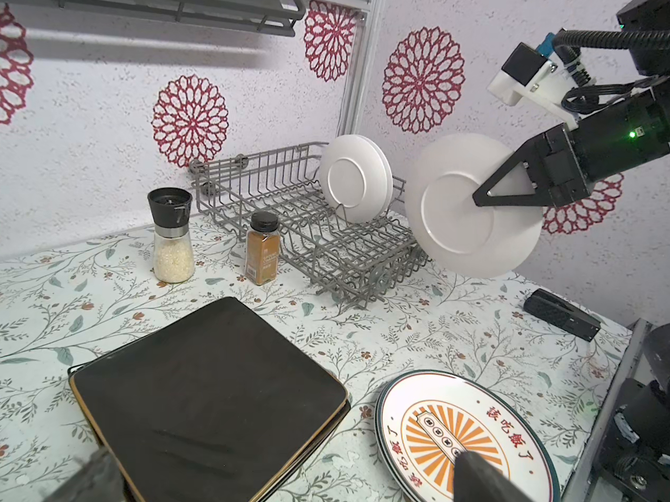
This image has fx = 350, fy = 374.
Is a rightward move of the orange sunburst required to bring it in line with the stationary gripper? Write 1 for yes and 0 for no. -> 0
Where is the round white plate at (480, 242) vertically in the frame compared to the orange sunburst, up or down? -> up
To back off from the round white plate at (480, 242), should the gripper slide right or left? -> left
